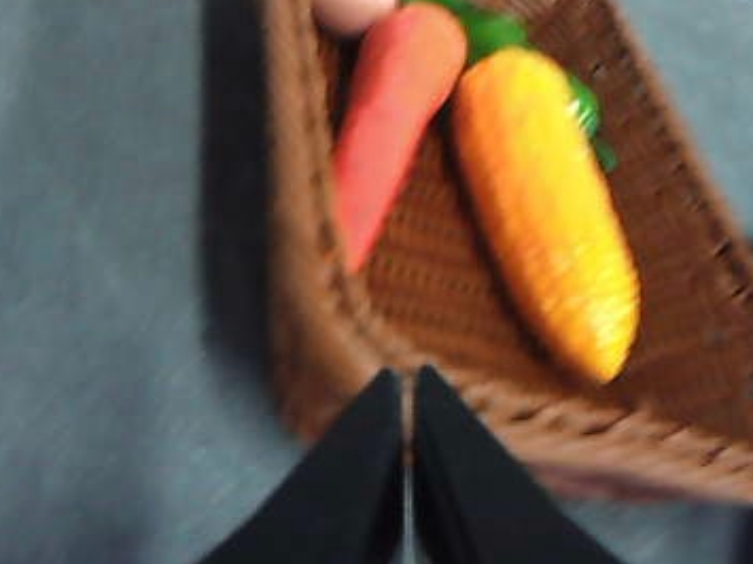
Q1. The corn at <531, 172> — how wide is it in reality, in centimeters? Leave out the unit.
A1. 4.6

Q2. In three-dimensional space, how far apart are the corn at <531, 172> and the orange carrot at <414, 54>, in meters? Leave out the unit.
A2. 0.062

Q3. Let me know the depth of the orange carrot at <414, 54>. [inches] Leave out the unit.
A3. 13.9

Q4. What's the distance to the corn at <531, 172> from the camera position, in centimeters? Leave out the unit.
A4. 33.8

